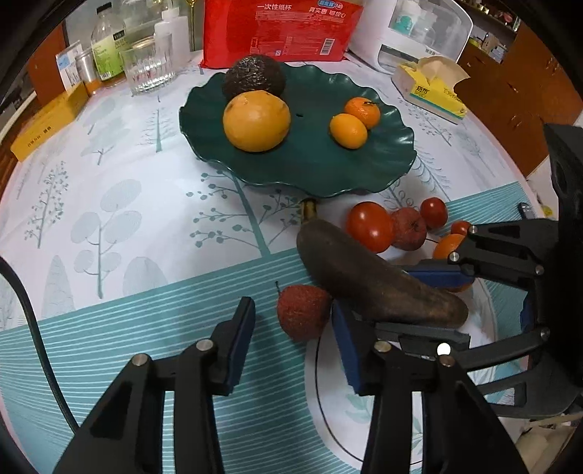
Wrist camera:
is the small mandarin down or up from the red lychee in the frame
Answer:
up
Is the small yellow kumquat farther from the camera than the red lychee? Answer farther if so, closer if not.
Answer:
farther
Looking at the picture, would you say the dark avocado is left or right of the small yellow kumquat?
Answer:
left
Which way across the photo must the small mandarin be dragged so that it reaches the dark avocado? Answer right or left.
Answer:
left
